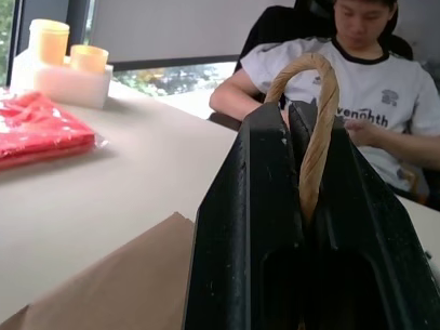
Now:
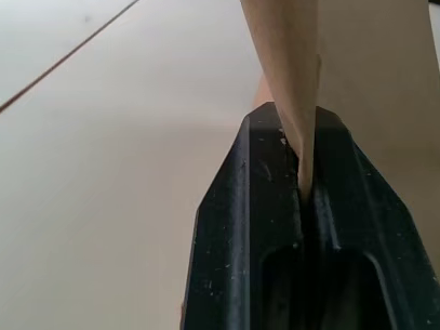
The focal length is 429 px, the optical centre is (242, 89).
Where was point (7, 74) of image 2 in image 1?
hidden
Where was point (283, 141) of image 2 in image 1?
on the gripper
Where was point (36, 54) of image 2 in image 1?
hidden
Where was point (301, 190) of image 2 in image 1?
on the gripper
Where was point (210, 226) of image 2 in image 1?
on the gripper
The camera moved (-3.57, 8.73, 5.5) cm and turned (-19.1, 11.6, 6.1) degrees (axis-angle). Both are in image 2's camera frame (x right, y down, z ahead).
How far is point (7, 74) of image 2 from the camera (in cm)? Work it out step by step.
Match in image 1: hidden, so can't triangulate
Depth: about 27.4 cm
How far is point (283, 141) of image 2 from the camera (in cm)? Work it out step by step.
Match in image 1: it moves with the camera, so can't triangulate
Depth: about 7.0 cm
